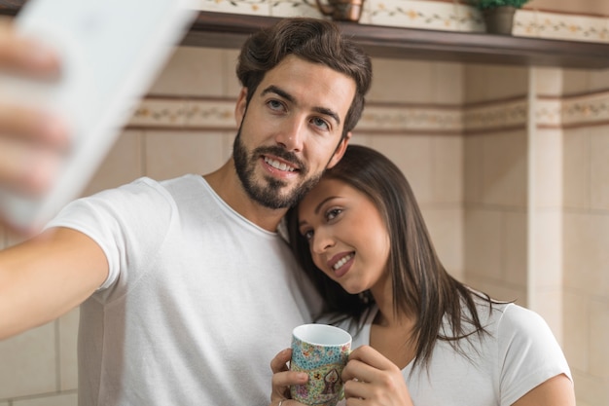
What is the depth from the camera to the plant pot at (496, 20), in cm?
156.8
